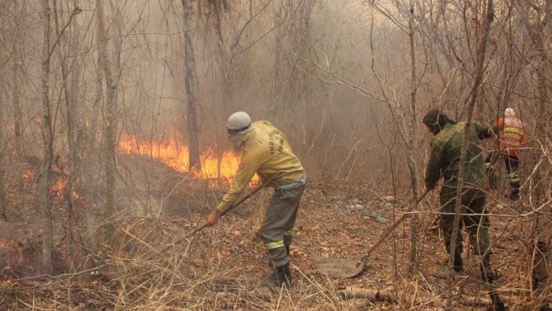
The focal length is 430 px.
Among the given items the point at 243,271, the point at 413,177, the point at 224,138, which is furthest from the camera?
the point at 224,138

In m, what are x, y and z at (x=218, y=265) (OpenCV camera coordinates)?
(-0.59, 1.14, 4.42)

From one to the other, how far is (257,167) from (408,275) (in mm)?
1859

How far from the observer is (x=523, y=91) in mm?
4785

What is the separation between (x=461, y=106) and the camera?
642cm

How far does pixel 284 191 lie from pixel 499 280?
2405mm

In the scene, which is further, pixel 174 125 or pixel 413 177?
pixel 174 125

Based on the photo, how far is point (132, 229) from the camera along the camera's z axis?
4.62m

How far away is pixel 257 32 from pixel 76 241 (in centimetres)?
732

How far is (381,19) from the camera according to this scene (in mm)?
17875

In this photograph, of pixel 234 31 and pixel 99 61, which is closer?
pixel 99 61

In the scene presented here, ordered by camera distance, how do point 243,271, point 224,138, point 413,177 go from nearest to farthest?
point 413,177
point 243,271
point 224,138

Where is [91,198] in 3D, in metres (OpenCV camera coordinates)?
(-1.88, 0.44, 4.36)

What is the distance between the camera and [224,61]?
355 inches

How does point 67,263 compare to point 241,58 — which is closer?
point 67,263

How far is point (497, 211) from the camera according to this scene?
23.3ft

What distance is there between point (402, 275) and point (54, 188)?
477 cm

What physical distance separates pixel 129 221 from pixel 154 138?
503 centimetres

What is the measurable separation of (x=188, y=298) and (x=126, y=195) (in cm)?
305

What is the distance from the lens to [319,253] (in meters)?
5.80

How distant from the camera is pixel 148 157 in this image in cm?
776

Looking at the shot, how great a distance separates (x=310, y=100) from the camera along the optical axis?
1030 cm

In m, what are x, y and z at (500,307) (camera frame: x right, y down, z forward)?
(2.01, 1.36, 3.84)
